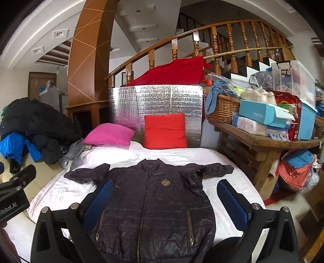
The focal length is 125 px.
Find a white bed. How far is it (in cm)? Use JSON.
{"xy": [182, 156], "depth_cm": 91.6}
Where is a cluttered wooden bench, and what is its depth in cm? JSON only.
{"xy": [263, 140], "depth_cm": 49.6}
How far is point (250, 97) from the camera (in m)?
0.634
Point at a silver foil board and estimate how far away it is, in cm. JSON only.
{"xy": [158, 101], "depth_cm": 121.3}
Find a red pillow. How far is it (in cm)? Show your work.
Location: (165, 134)
Edge pixels: (144, 133), (185, 130)
Size in the image = sqrt((185 - 144)^2 + (133 - 130)^2) = 41 px
Actual size ≈ 39.0 cm
Distance = focal length * actual size / size in the image = 125 * 39.0 / 41 = 118.9 cm
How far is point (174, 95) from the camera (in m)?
1.182
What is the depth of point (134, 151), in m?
0.919
